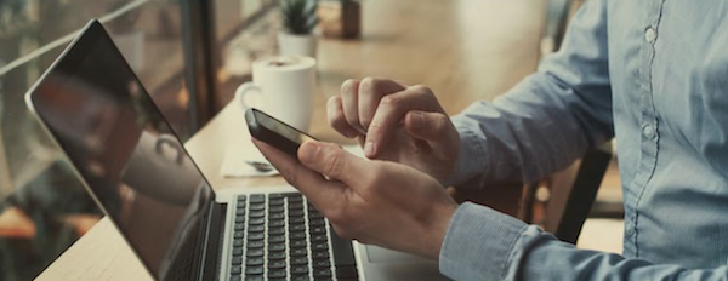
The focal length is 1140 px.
**Question:** For my lab report, what is the width of the white coffee cup, in centimeters? A rough figure will do. Don't use digits.
**Answer:** Eleven centimetres

**Question:** Which is the closer of the two, the shirt cuff at <467, 154> or the white coffee cup?
**Answer:** The shirt cuff

**Question:** Find the distance between the smartphone and the camera. [centimeters] A rough figure will do. Don't use digits.
**Answer:** One hundred twenty-one centimetres

